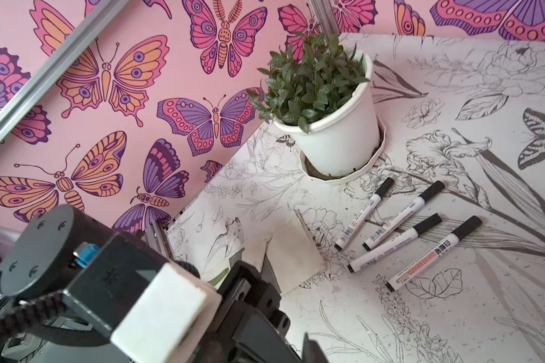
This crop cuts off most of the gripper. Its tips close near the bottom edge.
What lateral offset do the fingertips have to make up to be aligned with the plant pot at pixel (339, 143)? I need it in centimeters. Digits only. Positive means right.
12.8
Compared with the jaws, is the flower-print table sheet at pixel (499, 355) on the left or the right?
right
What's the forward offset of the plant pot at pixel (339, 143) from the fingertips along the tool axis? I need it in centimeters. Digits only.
34.9
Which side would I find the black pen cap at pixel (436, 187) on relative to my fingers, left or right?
right
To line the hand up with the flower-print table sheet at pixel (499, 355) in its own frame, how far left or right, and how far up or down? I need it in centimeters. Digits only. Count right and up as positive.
[24.8, -16.3]
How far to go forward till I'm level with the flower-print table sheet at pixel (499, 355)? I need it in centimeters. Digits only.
11.4
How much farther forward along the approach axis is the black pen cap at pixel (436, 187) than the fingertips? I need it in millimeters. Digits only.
284
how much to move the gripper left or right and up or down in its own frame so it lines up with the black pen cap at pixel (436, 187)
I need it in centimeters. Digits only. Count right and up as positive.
[25.5, -6.0]
